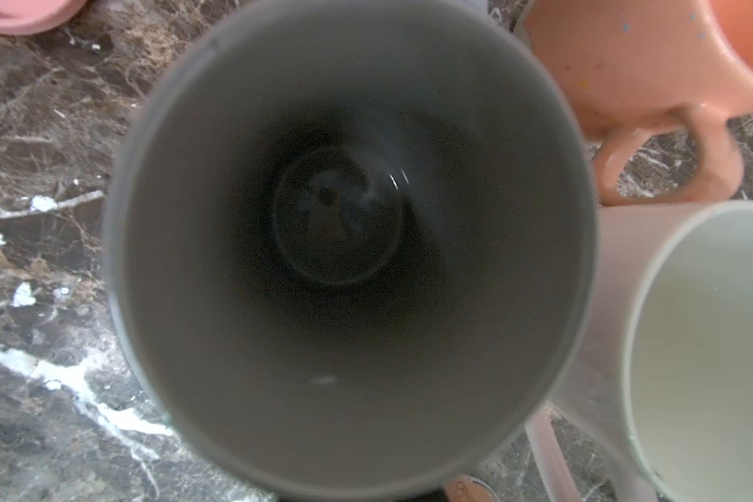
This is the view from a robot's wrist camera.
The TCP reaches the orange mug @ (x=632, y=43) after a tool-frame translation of 9cm right, 9cm up and 6cm forward.
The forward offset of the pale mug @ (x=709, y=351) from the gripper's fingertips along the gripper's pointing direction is 2cm.
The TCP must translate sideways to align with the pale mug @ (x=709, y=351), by 13cm right.
